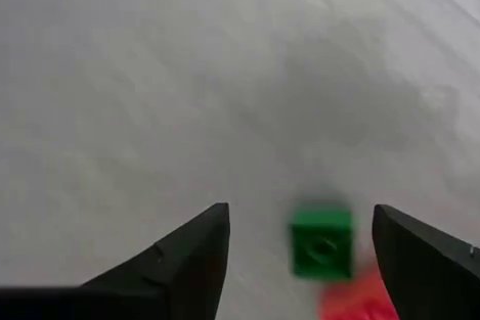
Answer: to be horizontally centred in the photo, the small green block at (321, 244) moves left.
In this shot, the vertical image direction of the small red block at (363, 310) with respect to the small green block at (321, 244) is down.
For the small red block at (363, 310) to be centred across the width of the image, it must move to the left.
